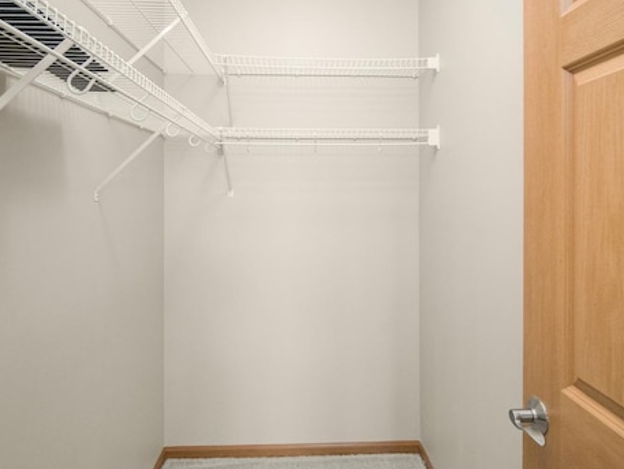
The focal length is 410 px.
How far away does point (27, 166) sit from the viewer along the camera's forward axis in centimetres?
114

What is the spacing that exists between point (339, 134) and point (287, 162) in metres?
0.33

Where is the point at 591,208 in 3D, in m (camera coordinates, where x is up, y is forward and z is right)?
(0.04, 0.66, 0.45)

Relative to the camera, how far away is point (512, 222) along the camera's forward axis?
1.26 metres

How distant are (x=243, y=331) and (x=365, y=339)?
67 cm

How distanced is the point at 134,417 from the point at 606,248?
195cm

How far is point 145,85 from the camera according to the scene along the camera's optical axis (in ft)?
3.24

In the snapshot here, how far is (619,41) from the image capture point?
0.59 meters

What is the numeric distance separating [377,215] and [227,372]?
1190 millimetres

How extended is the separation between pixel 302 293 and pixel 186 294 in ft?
2.07

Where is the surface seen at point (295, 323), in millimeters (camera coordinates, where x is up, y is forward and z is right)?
(-486, 2288, -87)

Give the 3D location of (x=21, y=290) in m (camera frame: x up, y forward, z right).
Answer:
(-0.15, 1.11, -0.77)

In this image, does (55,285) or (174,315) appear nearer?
(55,285)

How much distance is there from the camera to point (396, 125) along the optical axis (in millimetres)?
2261

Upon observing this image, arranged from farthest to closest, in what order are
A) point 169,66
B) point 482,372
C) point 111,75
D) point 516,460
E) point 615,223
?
1. point 169,66
2. point 482,372
3. point 516,460
4. point 111,75
5. point 615,223

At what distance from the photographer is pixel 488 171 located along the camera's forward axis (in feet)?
4.66

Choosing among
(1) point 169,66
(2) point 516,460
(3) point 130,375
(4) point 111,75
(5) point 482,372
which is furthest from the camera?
(1) point 169,66

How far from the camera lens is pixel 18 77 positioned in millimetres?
1051

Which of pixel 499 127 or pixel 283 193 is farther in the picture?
pixel 283 193

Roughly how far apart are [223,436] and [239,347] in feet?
1.61

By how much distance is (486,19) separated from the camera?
140cm

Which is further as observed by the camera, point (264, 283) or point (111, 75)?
point (264, 283)

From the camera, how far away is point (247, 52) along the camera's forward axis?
2196 mm
